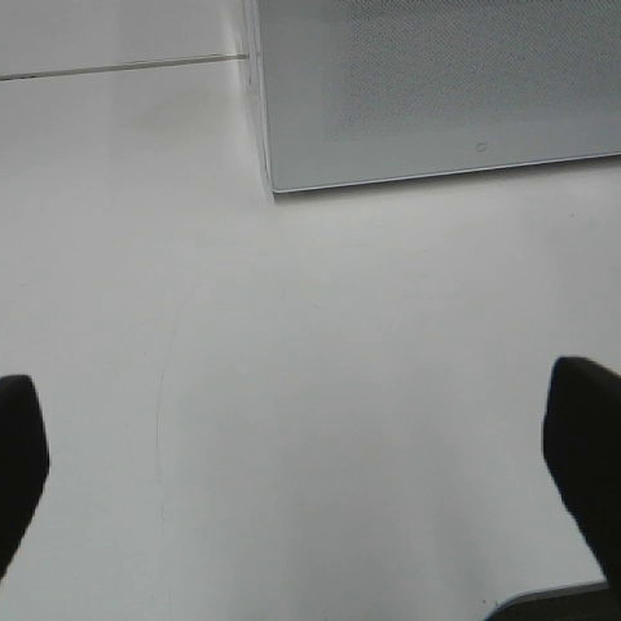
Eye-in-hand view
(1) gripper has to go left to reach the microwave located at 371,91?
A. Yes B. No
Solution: B
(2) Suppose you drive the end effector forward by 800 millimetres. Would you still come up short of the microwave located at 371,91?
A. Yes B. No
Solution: B
